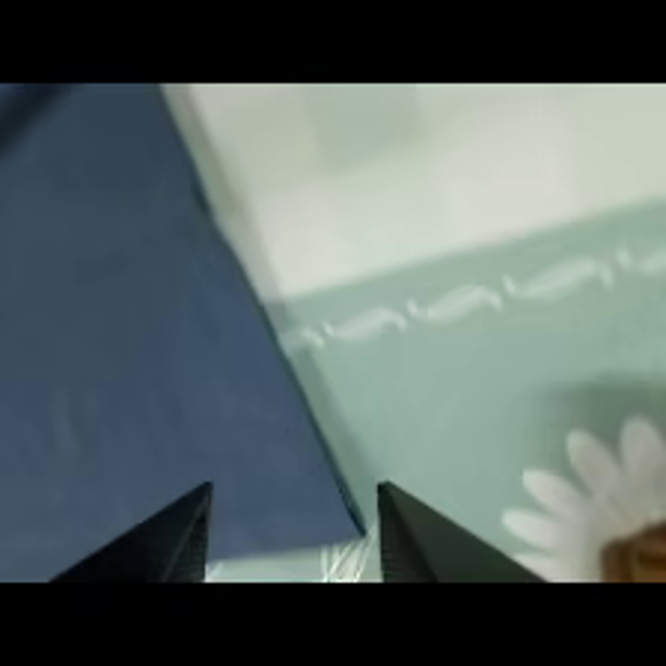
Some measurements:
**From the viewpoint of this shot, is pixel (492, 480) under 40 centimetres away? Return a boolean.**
True

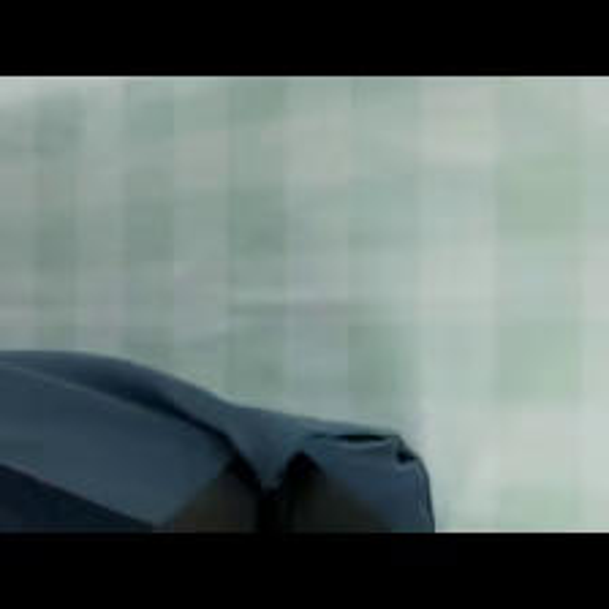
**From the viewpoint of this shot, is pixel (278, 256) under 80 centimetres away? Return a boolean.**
True

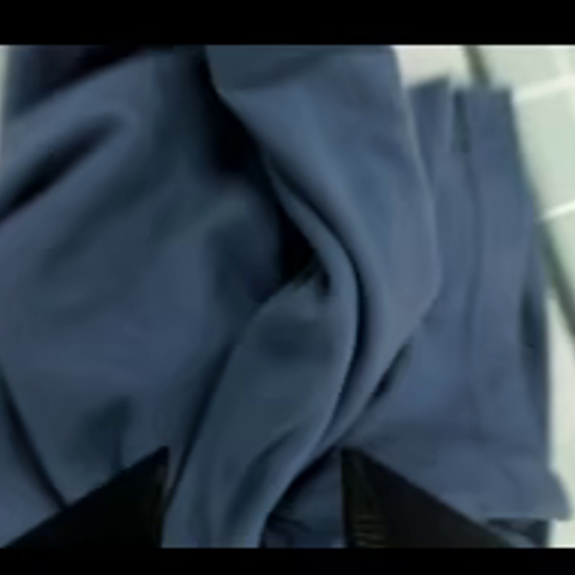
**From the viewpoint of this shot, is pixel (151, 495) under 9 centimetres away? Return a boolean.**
False

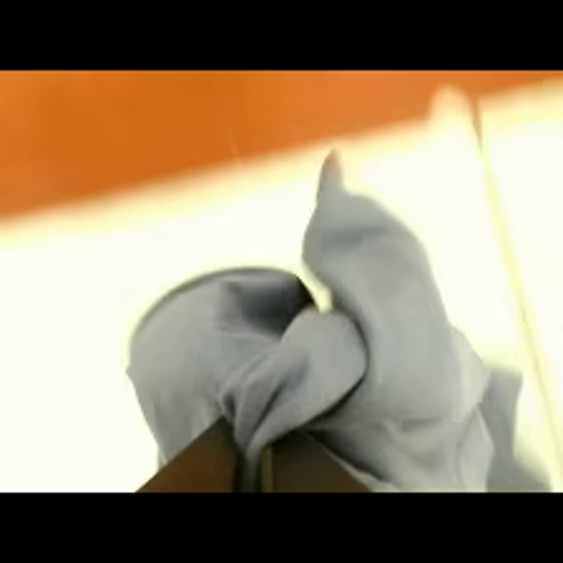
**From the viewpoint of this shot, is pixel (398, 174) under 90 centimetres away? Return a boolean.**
True

